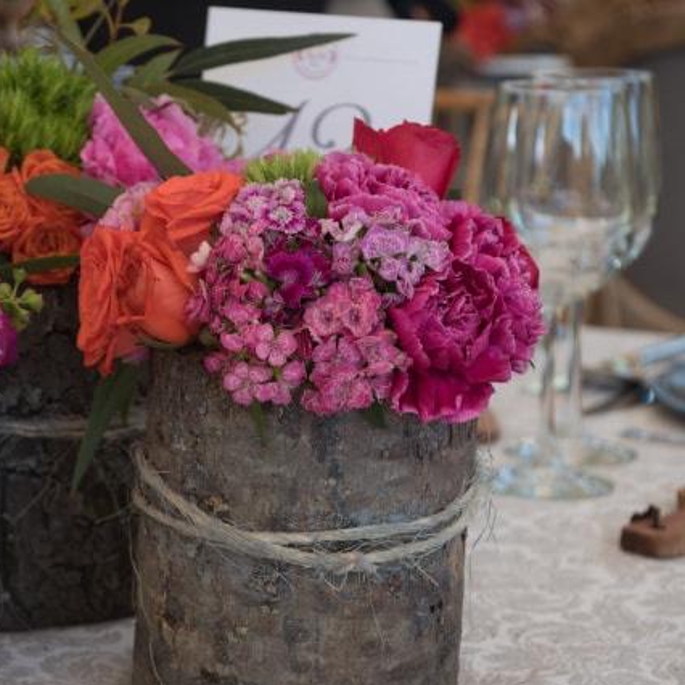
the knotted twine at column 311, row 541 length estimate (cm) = 11.3
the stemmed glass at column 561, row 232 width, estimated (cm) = 6.8
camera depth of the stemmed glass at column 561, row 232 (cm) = 110.1
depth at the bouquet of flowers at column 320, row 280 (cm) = 76.5
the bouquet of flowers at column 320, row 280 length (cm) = 15.1
